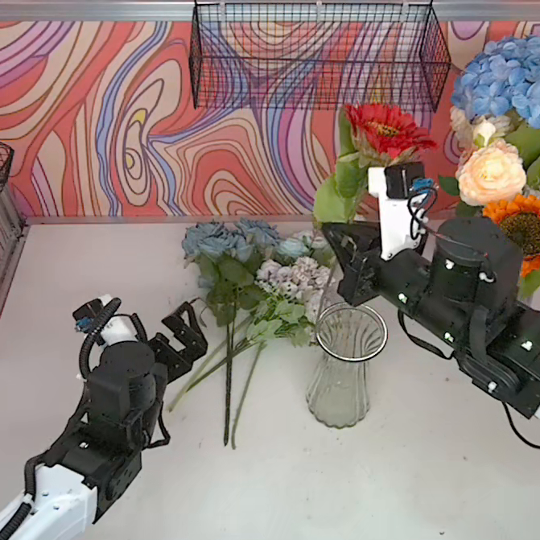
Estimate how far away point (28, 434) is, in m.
0.631
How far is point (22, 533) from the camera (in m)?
0.499
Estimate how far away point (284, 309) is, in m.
0.989
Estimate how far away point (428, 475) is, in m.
0.891
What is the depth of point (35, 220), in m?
1.267
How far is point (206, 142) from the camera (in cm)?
114.2
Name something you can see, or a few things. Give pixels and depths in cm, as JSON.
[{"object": "blue hydrangea flower stem", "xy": [528, 76], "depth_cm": 75.4}]
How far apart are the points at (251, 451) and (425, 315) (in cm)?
46.4
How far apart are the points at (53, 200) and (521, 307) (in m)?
0.992
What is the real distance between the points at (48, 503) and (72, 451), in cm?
7.1
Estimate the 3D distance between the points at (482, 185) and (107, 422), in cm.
51.7
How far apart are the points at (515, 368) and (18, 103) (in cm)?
95.9
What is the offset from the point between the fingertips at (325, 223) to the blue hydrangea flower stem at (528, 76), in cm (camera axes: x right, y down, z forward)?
26.7, -19.5, 8.3
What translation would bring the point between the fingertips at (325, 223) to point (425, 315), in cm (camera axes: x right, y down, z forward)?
8.5, 9.7, -11.0
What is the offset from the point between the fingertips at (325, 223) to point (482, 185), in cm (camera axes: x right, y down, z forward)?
19.8, -5.1, 5.4
